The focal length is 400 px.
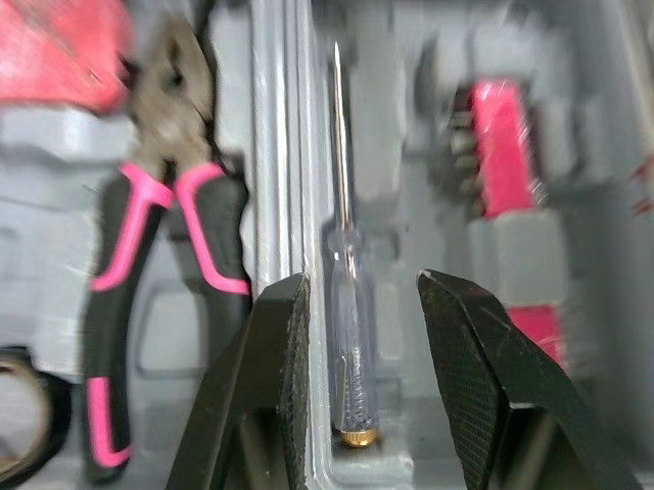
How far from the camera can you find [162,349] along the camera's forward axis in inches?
5.06

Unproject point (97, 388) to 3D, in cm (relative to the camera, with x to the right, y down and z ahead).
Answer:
(-7.1, 4.4, 12.2)

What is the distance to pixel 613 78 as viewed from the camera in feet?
0.455

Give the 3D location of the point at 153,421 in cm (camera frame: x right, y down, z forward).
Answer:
(-5.5, 5.5, 12.6)

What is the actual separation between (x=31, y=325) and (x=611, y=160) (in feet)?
0.673

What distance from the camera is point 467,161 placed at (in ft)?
0.454

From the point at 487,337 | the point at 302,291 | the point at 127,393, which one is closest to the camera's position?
the point at 487,337

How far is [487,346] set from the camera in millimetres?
68

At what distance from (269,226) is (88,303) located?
63mm

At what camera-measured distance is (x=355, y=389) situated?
0.131 metres

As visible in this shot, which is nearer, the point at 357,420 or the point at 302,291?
the point at 302,291

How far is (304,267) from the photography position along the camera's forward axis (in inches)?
5.20

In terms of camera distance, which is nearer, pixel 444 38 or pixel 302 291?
pixel 302 291

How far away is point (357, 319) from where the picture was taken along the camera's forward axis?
0.135 meters

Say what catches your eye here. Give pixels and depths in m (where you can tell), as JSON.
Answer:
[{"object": "pink bit holder", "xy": [501, 134], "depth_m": 0.134}, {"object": "clear-handled screwdriver", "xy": [347, 348]}]

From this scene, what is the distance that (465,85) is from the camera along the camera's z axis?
14.0cm

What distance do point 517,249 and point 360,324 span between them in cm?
5.7

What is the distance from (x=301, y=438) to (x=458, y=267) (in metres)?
0.085
